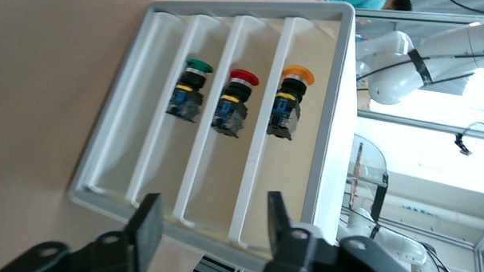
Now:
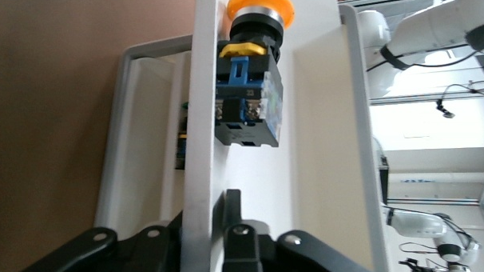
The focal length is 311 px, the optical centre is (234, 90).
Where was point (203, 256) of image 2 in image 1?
moved
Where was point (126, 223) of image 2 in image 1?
[114, 147]
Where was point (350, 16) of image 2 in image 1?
[347, 15]
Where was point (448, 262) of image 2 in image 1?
out of view
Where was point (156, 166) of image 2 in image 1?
[151, 107]
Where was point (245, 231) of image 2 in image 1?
on the gripper
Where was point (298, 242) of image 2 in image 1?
on the gripper
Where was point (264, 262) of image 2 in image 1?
on the gripper
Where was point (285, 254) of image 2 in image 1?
on the gripper
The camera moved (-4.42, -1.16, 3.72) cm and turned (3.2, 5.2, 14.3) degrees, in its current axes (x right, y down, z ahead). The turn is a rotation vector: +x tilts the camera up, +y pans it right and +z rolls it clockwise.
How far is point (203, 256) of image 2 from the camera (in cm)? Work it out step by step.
Same point in image 1: it moved, so can't triangulate
Estimated depth: about 11.5 cm
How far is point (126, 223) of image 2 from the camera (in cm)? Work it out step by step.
Same point in image 1: (114, 147)
Lens distortion: small
Corrected for the turn = (114, 147) rotated by (-3.2, -5.2, -14.3) degrees = (100, 201)
Parallax in x = 100 - 126 = -26 px
Pixels from centre = 100 - 234 = -134 px
Depth = (focal length * move right - pixels from centre * move ahead) / parallax = (311 * (-4.42) - (-134) * 3.72) / (-26) = (-1374.62 - (-498.48)) / (-26) = -876.14 / (-26) = 33.7 cm
